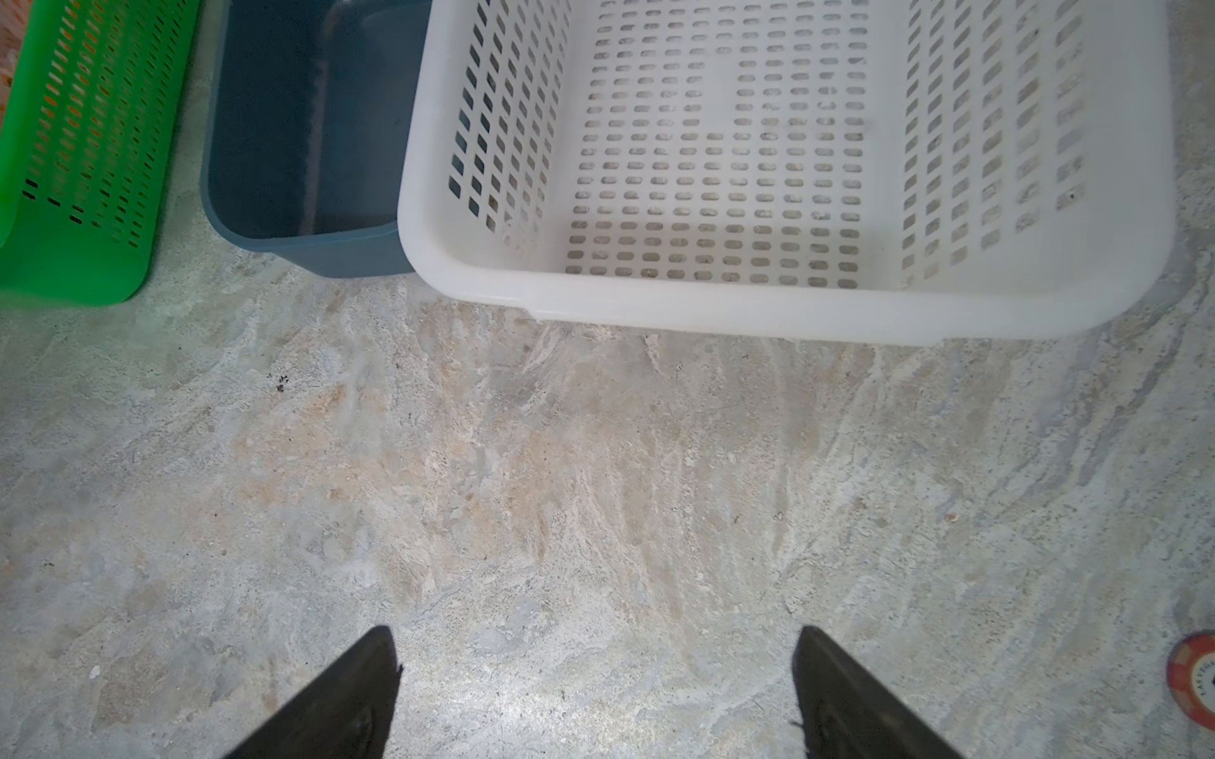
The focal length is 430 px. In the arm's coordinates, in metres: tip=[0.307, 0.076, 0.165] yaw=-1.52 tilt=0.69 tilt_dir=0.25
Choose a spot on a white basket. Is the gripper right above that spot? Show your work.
White basket: pixel (829, 169)
Spot straight below the gripper: (634, 556)
Error right in the picture: about 0.120 m
Error up in the picture: about 0.209 m
Picture right, in the arm's axes = (cos(yaw), sin(yaw)) = (cos(-1.52), sin(-1.52)) = (0.051, -0.999)
Picture up, in the arm's axes = (-sin(yaw), cos(yaw)) = (0.999, 0.051)
Move = error right * picture right + error up * picture up = 0.120 * (0.051, -0.999) + 0.209 * (0.999, 0.051) = (0.215, -0.109) m
New position = tip + move = (0.307, 0.076) + (0.215, -0.109) = (0.522, -0.033) m
Length of the move = sqrt(0.215^2 + (-0.109)^2) = 0.241 m
Lined up (within 0.02 m)? 0.241 >= 0.02, so no
